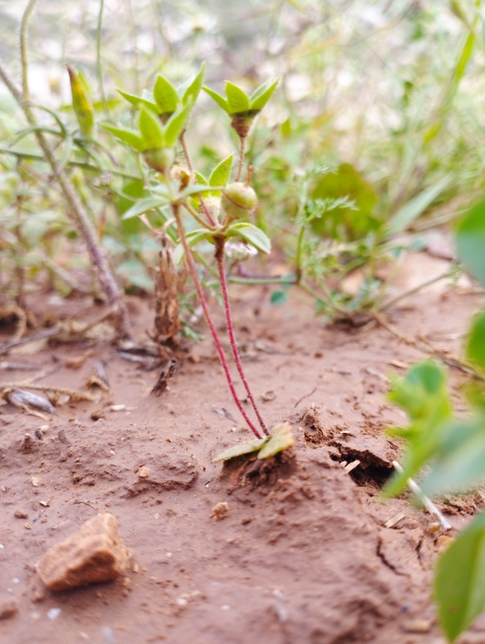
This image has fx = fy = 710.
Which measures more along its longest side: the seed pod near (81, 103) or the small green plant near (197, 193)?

The small green plant.

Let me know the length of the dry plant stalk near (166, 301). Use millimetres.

21 millimetres.

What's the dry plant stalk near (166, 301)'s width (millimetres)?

4 millimetres.

